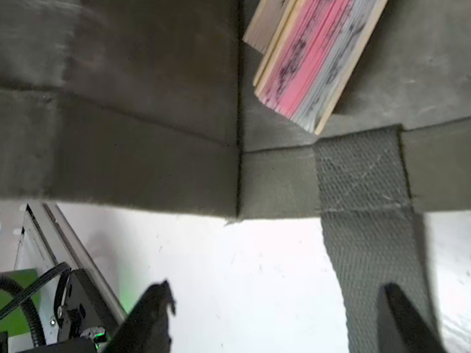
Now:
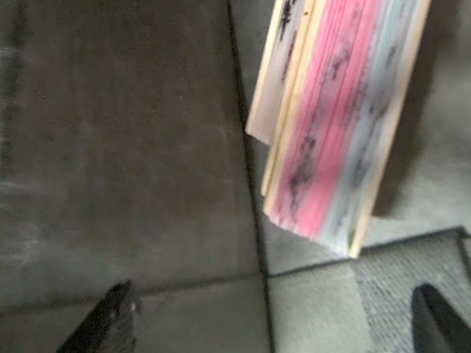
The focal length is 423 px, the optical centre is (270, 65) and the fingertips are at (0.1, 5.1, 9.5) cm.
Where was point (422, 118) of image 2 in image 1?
[385, 46]
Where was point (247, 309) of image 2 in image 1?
[226, 169]
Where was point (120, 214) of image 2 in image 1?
[154, 64]
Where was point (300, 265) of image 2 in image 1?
[271, 146]
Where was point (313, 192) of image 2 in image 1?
[296, 82]
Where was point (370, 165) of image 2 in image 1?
[342, 68]
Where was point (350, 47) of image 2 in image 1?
out of view
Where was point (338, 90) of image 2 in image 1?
[330, 8]
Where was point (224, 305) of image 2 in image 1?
[213, 158]
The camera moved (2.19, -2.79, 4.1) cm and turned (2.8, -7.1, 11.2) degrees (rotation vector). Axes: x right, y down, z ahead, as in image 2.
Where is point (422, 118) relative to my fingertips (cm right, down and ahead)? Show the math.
Same point in image 1: (385, 46)
Lens distortion: small
With the camera's turn undone = (385, 46) rotated by (-2.8, 7.1, -11.2) degrees = (439, 38)
Parallax in y = 38 - 118 = -80 px
Pixels from centre = 38 - 65 = -27 px
Depth = (focal length * move down - pixels from centre * move ahead) / parallax = (423 * (-2.79) - (-27) * 4.1) / (-80) = (-1180.17 - (-110.7)) / (-80) = -1069.47 / (-80) = 13.4 cm
Right of the camera = (x - centre x) * depth / focal length = (422 - 270) * 13.4 / 423 = 4.8 cm
Down from the camera = (y - centre y) * depth / focal length = (118 - 65) * 13.4 / 423 = 1.7 cm
From the fingertips = (right, down, depth) - fingertips = (4.8, 1.7, 13.4) - (0.1, 5.1, 9.5) = (4.7, -3.4, 3.9) cm
Would closing now pinch that exact spot? no
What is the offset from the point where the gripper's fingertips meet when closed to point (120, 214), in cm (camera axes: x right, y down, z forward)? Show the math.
Same point in image 1: (154, 64)
Lens distortion: small, but non-square pixels can throw off triangulation
Depth ~ 13.3 cm
Right of the camera ~ -4.7 cm
Down from the camera ~ 4.4 cm
From the fingertips = (right, down, depth) - fingertips = (-4.7, 4.4, 13.3) - (0.1, 5.1, 9.5) = (-4.8, -0.7, 3.8) cm
Would closing now pinch that exact spot? no
